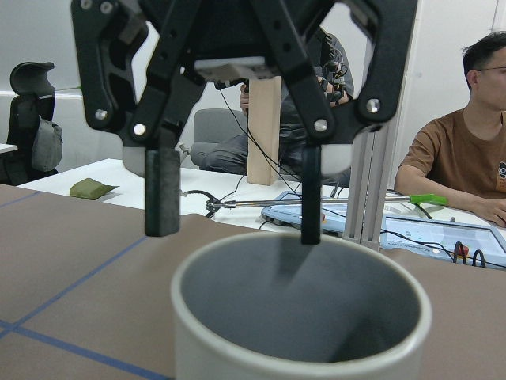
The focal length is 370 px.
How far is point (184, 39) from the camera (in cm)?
14.4
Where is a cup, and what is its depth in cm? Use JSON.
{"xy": [271, 308], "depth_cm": 15.6}
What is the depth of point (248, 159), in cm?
137.5
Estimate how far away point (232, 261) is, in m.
0.152
